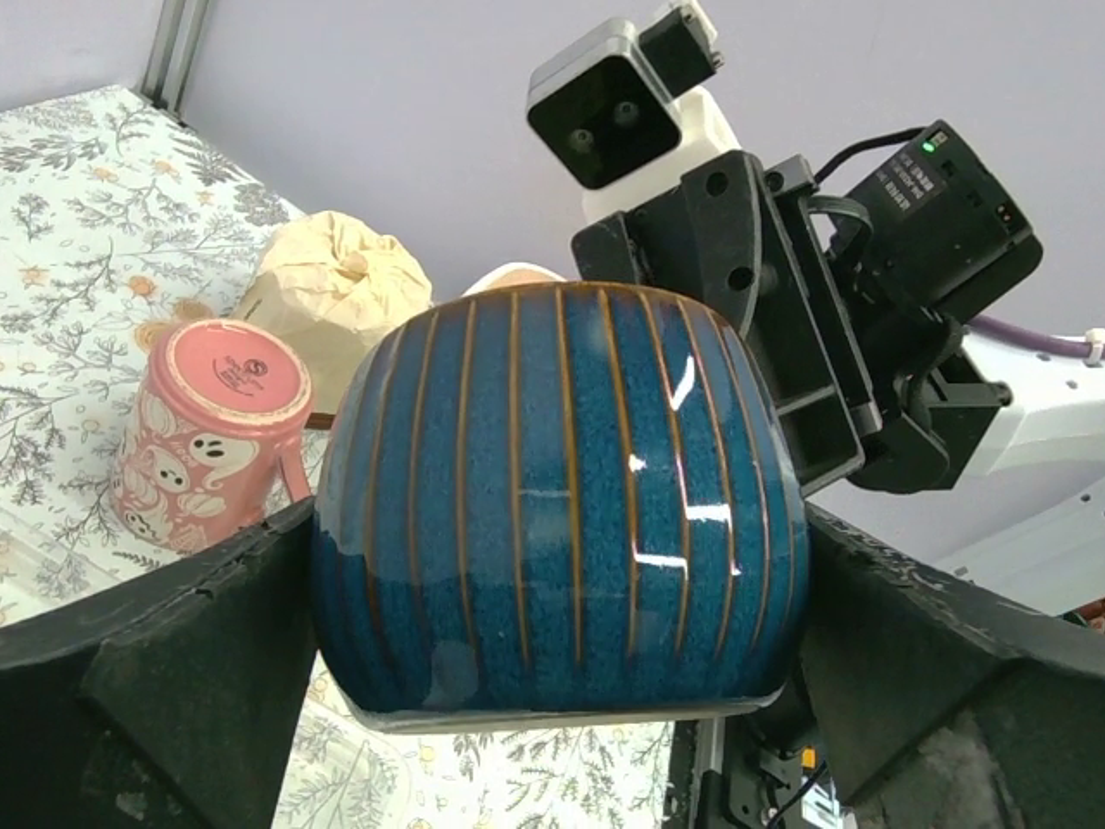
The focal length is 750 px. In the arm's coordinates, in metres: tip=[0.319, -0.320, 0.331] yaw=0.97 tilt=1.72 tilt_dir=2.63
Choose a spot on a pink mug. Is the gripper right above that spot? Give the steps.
Pink mug: pixel (220, 413)
Going straight down, the gripper lands at: (555, 515)
Gap right in the image ≈ -0.082 m
Gap up in the image ≈ 0.186 m
Image right, in the arm's axes = (cos(yaw), sin(yaw)) = (cos(0.97), sin(0.97)) = (0.565, 0.825)
Image up, in the arm's axes = (-sin(yaw), cos(yaw)) = (-0.825, 0.565)
Move = gap right * image right + gap up * image up = -0.082 * (0.565, 0.825) + 0.186 * (-0.825, 0.565) = (-0.200, 0.037) m
New position = tip + move = (0.319, -0.320) + (-0.200, 0.037) = (0.119, -0.283) m
Distance to move = sqrt((-0.200)^2 + 0.037^2) = 0.203 m
Lined up (within 0.02 m)? 0.203 >= 0.02, so no
